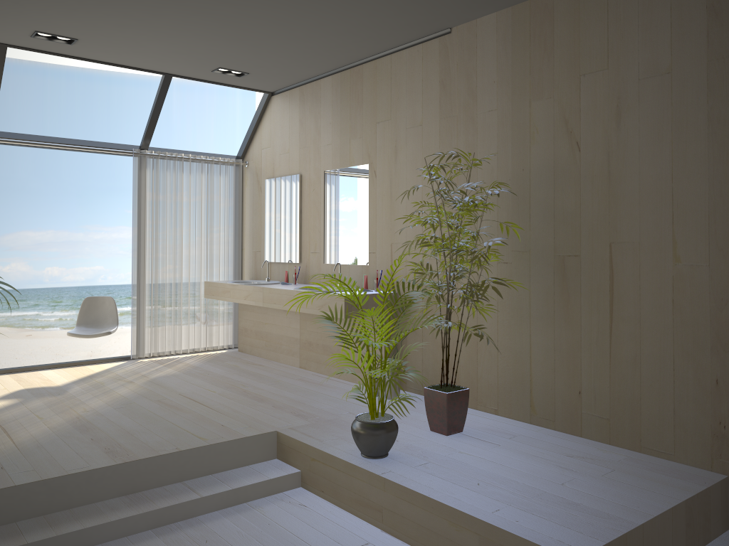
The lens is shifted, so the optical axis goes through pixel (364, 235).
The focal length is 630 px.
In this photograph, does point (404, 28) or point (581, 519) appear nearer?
point (581, 519)

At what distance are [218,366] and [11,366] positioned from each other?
11170mm

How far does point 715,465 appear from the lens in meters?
3.19

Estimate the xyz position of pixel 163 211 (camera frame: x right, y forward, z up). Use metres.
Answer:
(-2.05, 6.41, 0.24)

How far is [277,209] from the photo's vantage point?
6460 mm

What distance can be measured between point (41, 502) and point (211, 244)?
388 centimetres

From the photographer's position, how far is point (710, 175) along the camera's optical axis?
10.6 feet

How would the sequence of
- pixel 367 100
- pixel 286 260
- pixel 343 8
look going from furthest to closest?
pixel 286 260
pixel 367 100
pixel 343 8

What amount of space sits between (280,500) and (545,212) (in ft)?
7.67

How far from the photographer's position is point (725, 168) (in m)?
3.17

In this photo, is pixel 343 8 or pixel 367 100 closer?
pixel 343 8

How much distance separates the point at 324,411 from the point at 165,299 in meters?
2.73

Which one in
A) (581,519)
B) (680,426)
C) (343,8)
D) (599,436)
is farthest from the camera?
(343,8)

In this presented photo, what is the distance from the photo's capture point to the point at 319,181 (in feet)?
19.5

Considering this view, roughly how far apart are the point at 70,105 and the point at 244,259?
10713 mm

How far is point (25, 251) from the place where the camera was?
48.6 feet

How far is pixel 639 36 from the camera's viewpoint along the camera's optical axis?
11.6ft

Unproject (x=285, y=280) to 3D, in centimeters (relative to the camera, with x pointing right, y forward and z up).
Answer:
(-77, 608, -44)

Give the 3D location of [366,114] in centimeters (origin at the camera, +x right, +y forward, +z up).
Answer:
(2, 539, 103)

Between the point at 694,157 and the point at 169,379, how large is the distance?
4.29 meters

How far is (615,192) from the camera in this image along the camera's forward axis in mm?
3629

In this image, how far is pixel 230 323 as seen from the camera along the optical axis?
6885 mm

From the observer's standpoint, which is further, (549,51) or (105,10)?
(105,10)
